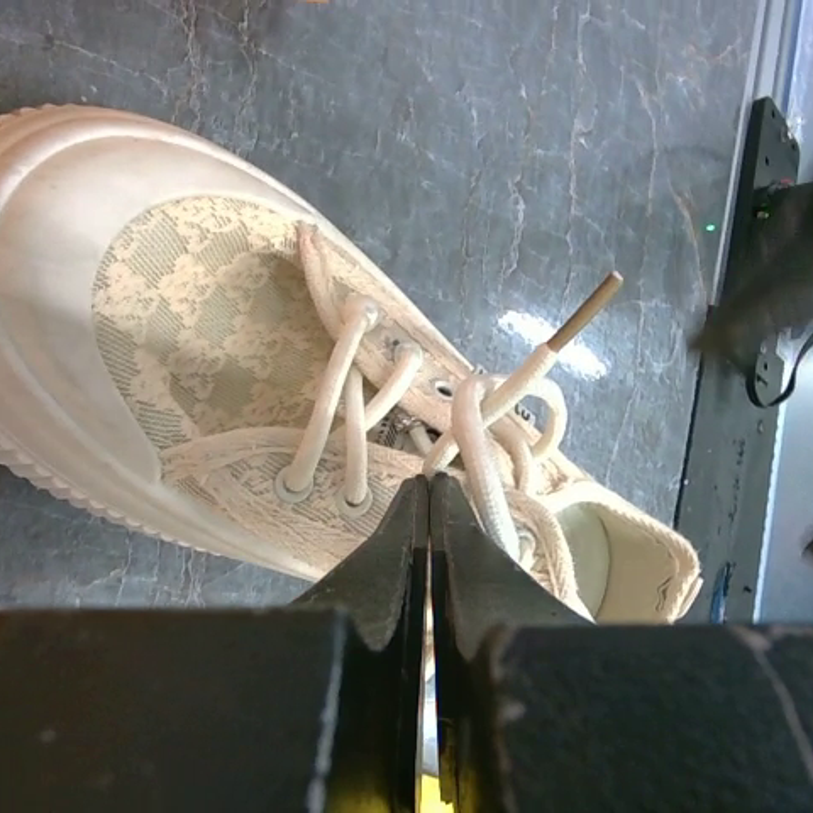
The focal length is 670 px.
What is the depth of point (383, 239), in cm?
24.5
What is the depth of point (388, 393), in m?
0.168
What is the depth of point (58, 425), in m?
0.127
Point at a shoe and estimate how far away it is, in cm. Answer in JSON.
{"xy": [126, 312], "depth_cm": 13.5}
